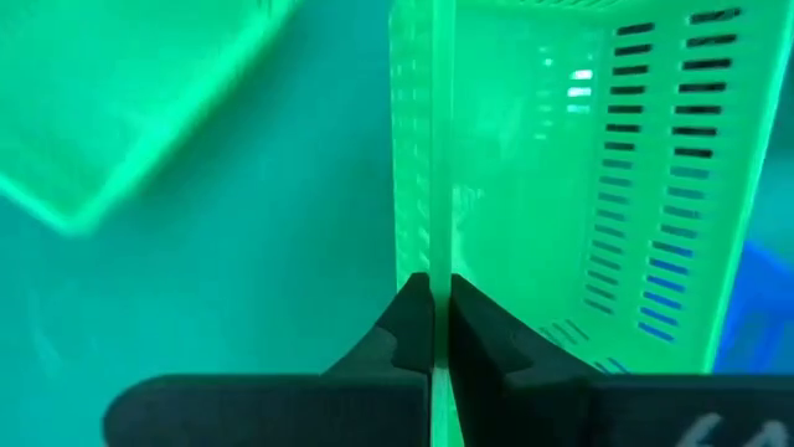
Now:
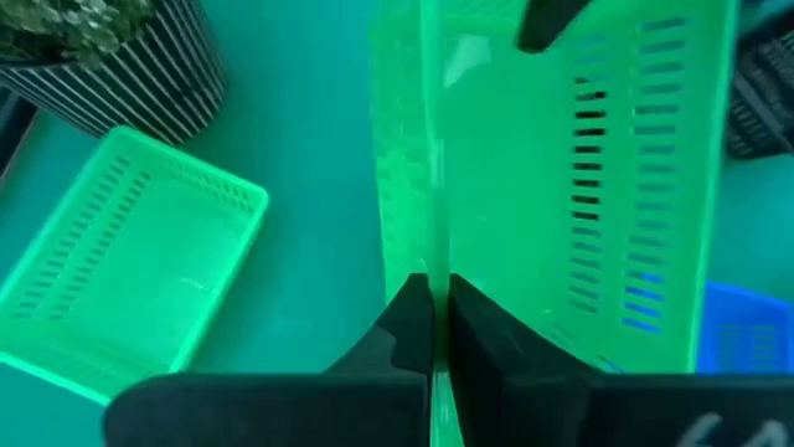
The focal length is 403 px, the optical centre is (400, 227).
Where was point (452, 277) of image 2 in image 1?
on the gripper
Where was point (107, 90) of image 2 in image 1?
out of view
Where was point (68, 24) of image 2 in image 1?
out of view
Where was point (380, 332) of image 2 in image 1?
on the gripper
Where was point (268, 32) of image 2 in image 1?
out of view
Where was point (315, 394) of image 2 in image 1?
on the gripper
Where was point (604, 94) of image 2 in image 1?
out of view
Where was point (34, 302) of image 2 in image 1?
out of view
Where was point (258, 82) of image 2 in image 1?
out of view
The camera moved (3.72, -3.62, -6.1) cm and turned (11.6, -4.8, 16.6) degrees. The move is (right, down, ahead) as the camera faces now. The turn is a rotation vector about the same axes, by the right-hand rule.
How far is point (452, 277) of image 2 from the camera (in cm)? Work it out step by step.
In image 1: it moves with the camera, so can't triangulate
Estimated depth ≈ 10.5 cm
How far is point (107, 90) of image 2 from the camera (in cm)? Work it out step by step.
In image 1: out of view, so can't triangulate
Estimated depth ≈ 22.9 cm
